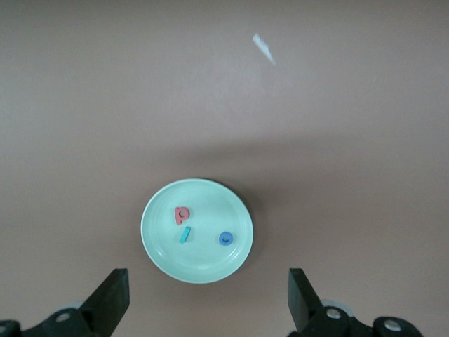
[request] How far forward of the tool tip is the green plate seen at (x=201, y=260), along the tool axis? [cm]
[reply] 33.4cm.
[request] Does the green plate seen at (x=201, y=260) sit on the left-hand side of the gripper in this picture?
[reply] Yes.
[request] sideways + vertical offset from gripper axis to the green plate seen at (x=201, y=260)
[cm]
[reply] Left by 3.7cm, then down by 13.3cm.
